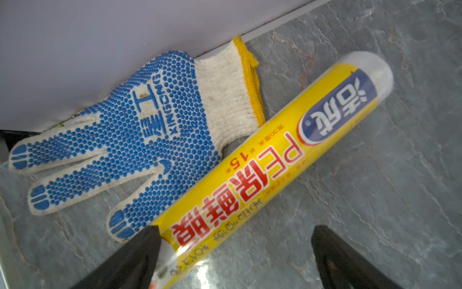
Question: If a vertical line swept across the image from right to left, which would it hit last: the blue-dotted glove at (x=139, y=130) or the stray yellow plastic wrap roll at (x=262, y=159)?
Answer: the blue-dotted glove

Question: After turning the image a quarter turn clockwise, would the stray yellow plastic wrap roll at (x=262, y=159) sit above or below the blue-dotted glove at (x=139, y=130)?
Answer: below

